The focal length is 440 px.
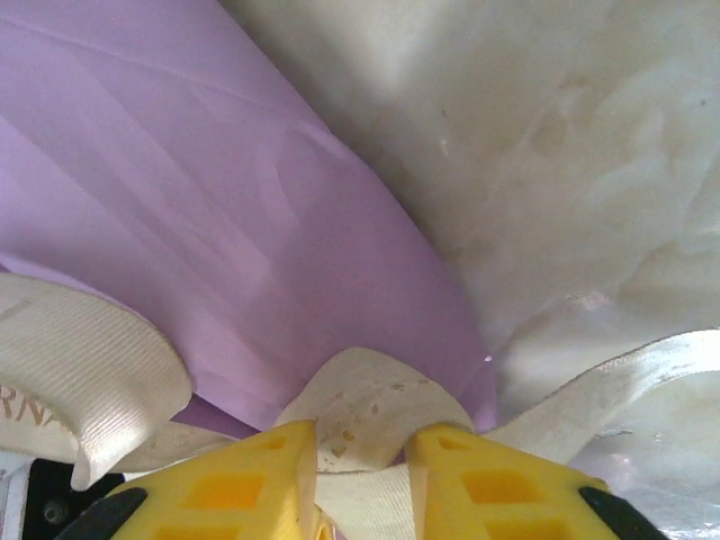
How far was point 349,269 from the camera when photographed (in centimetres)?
9.9

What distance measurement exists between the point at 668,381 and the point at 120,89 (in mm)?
150

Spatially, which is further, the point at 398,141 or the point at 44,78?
the point at 398,141

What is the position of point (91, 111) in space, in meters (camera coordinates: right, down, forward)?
(-0.051, -0.031, 0.083)

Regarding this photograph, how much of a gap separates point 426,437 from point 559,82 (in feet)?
0.24

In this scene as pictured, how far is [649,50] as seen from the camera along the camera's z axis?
3.12 inches

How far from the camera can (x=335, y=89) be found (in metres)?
0.11

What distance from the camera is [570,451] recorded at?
0.355 feet

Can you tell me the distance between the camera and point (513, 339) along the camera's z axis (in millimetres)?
134

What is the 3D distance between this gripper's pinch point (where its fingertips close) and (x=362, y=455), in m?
0.003

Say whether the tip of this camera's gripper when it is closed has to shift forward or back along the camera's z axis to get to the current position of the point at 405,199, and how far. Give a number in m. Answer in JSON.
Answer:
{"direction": "forward", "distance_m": 0.026}

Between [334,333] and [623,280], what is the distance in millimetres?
72

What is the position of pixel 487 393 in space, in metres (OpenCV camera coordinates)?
(0.036, 0.033, 0.124)

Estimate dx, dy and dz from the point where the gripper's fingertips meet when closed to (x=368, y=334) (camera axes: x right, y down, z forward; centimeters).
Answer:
(0.1, -2.1, 0.9)

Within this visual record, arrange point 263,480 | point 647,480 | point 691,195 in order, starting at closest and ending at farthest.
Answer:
1. point 263,480
2. point 691,195
3. point 647,480

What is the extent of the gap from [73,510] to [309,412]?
136mm

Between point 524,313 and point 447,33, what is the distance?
0.08 m

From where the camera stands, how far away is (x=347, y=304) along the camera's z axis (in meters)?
0.10

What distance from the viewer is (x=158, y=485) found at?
0.213 feet

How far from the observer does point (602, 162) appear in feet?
0.31

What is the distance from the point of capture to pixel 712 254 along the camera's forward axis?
9.6 cm

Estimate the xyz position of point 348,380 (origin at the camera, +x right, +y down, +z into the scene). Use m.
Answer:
(-0.003, 0.023, 0.097)

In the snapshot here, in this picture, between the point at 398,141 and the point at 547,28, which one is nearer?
the point at 547,28

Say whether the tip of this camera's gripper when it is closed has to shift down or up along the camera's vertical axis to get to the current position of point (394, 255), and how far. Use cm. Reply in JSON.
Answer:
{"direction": "up", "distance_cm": 4.0}

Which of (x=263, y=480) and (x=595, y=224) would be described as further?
(x=595, y=224)

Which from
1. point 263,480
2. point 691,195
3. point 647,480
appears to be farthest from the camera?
point 647,480
